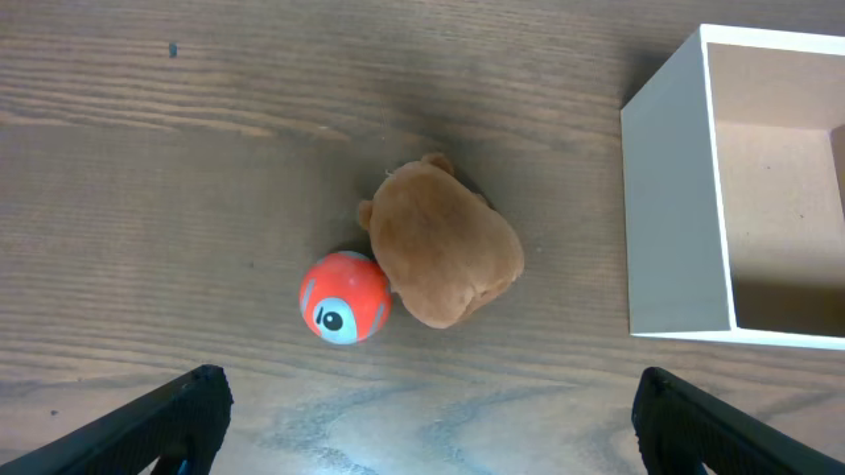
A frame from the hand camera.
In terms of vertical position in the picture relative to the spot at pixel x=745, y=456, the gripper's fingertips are further up.
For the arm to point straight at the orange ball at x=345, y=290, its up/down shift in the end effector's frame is 2.7 inches down.
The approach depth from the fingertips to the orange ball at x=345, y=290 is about 5.7 inches.
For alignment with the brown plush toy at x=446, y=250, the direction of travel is right.
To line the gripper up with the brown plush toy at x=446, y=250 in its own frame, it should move 0.5 inches to the right and 1.5 inches down.
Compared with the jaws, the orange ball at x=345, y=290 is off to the left.
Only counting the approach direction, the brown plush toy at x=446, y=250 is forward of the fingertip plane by 5.5 inches.
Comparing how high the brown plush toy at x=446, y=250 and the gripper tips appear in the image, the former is higher.
